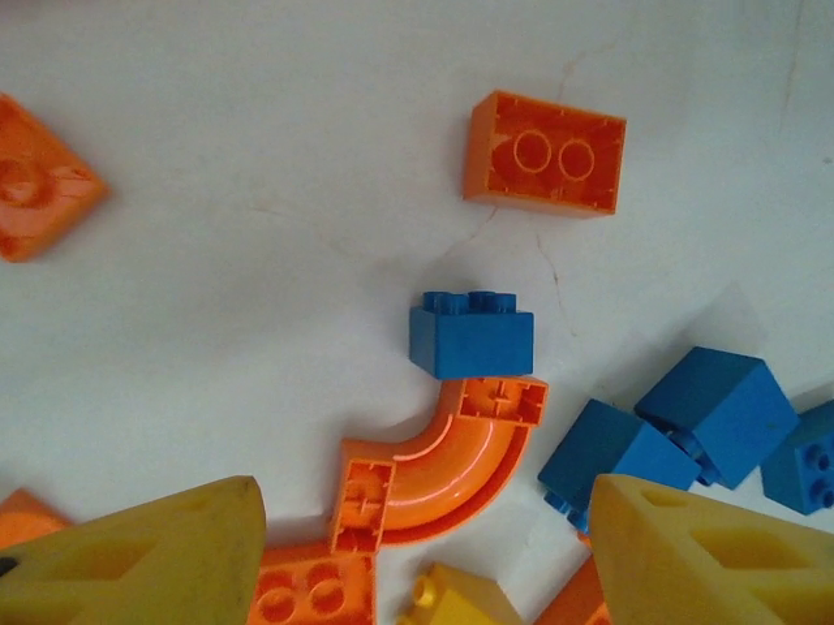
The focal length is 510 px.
If the blue lego at (x=473, y=335) were moved halfway toward the blue brick at (x=609, y=442), would it then be left of the blue brick at (x=609, y=442) in the camera's view?
(1) no
(2) yes

(2)

Tap the blue lego at (x=473, y=335) on its side farthest from the blue brick at (x=609, y=442). Does it scoot left or right as the camera sees it?
(1) right
(2) left

(1)

